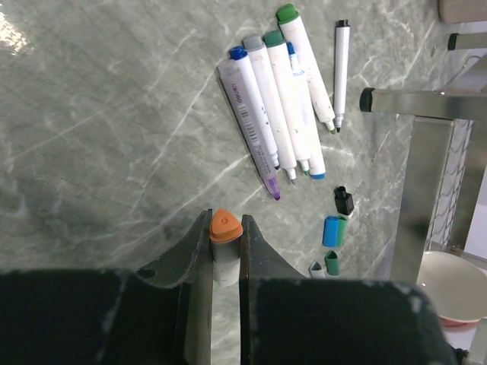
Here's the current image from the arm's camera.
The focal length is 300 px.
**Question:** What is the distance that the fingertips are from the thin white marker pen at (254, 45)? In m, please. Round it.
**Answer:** 0.10

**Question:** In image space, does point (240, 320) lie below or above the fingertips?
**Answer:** below

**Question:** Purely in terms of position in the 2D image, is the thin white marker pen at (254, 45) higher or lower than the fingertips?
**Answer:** higher

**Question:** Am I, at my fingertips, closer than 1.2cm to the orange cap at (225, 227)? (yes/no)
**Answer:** no

